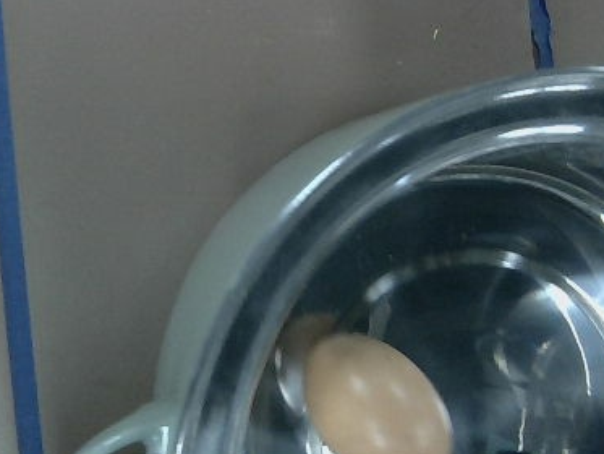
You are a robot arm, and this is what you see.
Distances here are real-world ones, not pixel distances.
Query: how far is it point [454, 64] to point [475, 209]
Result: 82 mm
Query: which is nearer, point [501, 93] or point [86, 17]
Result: point [501, 93]
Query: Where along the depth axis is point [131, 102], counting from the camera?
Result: 319 mm
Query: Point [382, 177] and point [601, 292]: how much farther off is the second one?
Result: 99 mm
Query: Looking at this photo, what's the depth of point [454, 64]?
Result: 344 mm
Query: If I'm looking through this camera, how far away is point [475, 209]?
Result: 297 mm
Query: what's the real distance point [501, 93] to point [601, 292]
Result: 135 mm
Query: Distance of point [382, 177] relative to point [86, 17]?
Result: 173 mm
